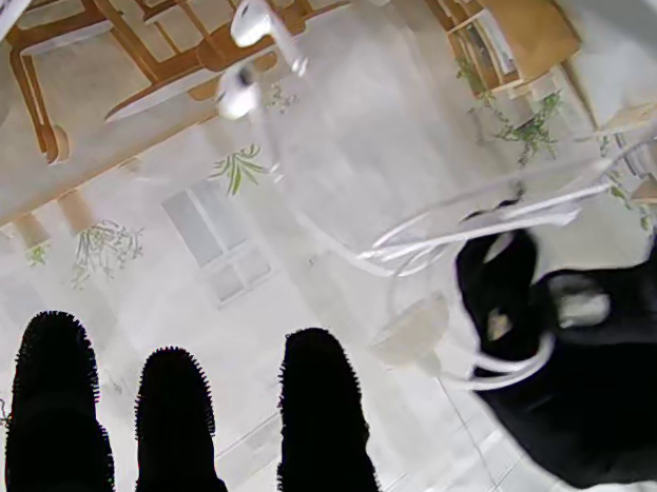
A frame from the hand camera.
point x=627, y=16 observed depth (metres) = 1.211
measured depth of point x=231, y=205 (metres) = 0.725
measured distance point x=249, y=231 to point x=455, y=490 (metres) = 0.434
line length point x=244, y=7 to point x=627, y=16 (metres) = 0.791
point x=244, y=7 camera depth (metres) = 0.770
